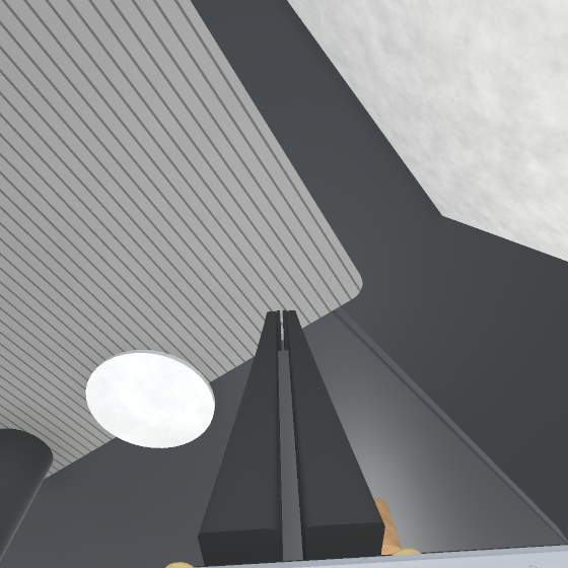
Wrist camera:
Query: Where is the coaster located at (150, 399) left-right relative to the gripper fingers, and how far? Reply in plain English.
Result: Compared with the fingertips, the coaster located at (150, 399) sits off to the side by 11 centimetres to the left.
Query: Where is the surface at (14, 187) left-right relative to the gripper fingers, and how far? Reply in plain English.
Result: Compared with the fingertips, the surface at (14, 187) sits off to the side by 16 centimetres to the left.
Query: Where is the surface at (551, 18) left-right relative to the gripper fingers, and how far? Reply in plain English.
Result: Compared with the fingertips, the surface at (551, 18) sits off to the side by 29 centimetres to the right.
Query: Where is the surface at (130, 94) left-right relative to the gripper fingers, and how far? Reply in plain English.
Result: Compared with the fingertips, the surface at (130, 94) sits off to the side by 8 centimetres to the left.
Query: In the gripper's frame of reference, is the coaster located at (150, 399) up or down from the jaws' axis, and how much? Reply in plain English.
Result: From the hand camera's perspective, the coaster located at (150, 399) is offset from the gripper centerline by 11 centimetres down.
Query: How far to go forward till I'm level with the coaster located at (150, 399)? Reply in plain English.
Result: Ignoring sideways offset, the coaster located at (150, 399) is ahead of the fingertips along the gripper's axis by 7 centimetres.
